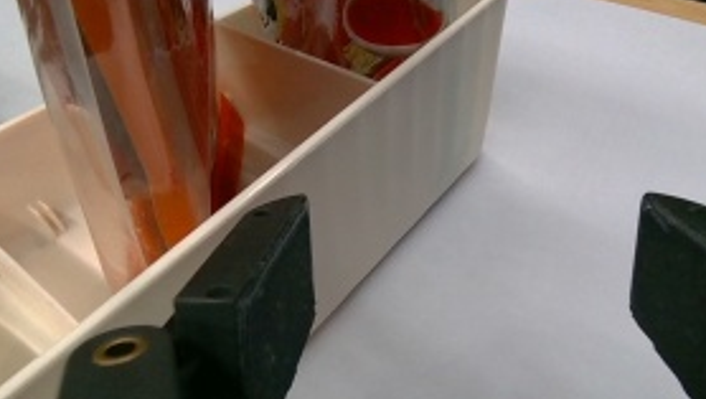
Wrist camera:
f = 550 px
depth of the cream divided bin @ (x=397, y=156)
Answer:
184mm.
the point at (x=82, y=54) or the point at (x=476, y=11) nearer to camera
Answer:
The point at (x=82, y=54).
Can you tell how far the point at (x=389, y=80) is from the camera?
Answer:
159mm.
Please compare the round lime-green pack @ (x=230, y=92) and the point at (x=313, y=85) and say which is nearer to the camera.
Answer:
Not found.
